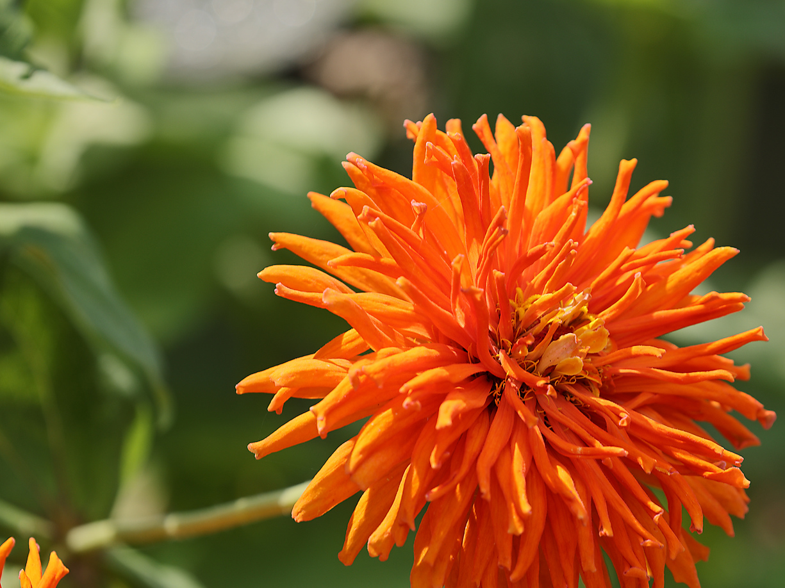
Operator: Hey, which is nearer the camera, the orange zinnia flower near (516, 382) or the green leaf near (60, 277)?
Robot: orange zinnia flower
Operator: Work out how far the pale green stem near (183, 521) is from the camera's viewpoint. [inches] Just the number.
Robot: 9.4
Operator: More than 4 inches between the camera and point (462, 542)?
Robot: yes
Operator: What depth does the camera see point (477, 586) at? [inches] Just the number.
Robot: 8.2
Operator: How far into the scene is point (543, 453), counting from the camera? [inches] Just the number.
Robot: 8.2
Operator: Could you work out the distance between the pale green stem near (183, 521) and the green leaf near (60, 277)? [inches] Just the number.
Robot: 2.3
